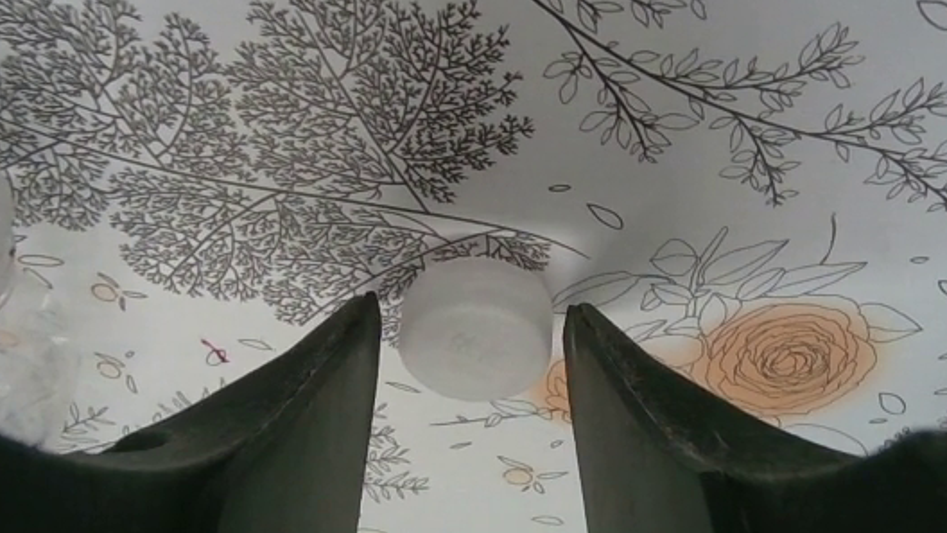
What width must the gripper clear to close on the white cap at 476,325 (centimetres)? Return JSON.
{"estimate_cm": 3.2}
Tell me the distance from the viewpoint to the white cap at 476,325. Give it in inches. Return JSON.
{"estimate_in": 5.7}
